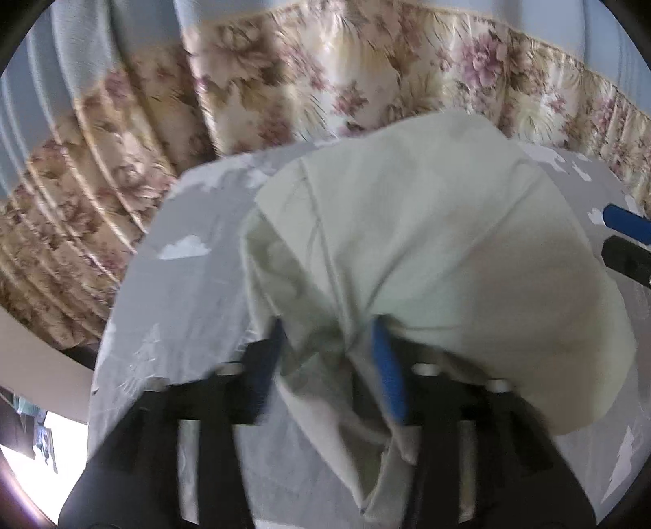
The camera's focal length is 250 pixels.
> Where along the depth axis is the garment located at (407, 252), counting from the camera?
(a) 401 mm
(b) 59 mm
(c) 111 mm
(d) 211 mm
c
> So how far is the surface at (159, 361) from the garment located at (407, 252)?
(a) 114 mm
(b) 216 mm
b
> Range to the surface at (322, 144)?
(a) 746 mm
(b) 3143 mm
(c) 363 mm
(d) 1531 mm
c
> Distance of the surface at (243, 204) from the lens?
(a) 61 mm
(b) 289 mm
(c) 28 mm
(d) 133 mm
b
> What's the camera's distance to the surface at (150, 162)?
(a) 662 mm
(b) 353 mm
b
